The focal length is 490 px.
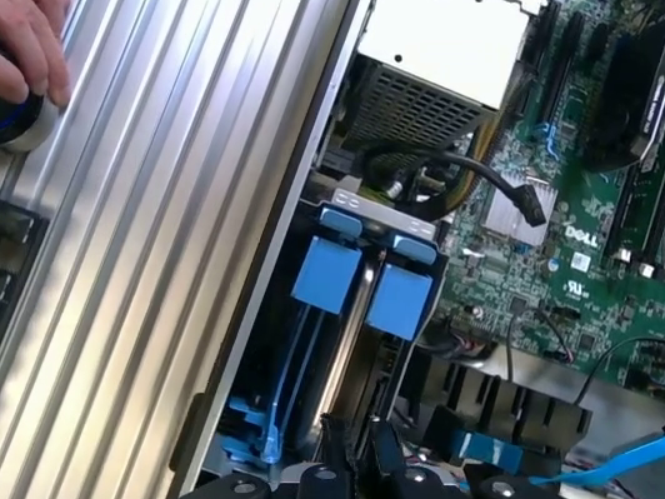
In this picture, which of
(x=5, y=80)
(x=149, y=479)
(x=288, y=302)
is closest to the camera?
(x=288, y=302)

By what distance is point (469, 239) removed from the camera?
0.35 m

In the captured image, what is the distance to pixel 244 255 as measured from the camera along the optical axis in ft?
1.15

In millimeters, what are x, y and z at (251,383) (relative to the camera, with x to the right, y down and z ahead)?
(-38, 63, 231)

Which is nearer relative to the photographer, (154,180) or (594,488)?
(594,488)

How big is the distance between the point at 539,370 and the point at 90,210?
346 mm

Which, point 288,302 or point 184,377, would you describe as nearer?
point 288,302

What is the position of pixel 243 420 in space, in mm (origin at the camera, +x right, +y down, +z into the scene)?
(-41, 78, 222)

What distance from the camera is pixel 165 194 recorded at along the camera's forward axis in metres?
0.34

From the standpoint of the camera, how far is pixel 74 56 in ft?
1.11

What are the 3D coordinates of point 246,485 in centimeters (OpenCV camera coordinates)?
(-1.8, 4.9, 10.1)

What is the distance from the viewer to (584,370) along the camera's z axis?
35.9 cm

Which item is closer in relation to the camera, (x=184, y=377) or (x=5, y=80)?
(x=5, y=80)

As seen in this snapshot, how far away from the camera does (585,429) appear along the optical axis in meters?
0.28

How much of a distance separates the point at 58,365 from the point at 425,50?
0.30 metres

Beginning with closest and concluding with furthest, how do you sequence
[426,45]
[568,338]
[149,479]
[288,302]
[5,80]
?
[426,45] → [288,302] → [5,80] → [149,479] → [568,338]

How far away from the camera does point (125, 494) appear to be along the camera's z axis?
1.089 feet

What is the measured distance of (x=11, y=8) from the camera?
0.29 metres

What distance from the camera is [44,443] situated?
325mm

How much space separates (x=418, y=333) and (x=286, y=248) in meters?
0.07

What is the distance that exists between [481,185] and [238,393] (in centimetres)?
22.5

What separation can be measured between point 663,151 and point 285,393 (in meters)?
0.31

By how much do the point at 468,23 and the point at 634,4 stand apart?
0.27 metres
